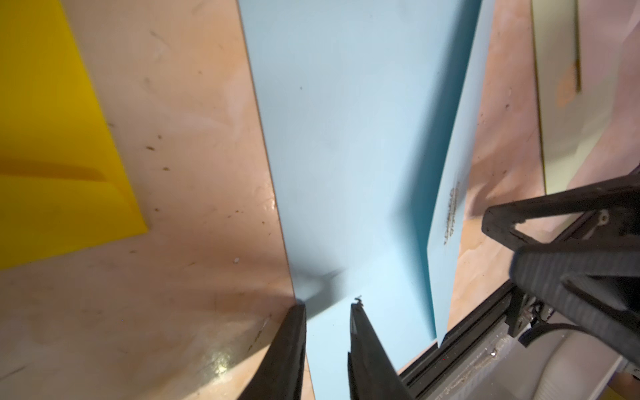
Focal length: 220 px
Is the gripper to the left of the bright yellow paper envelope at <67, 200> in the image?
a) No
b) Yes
a
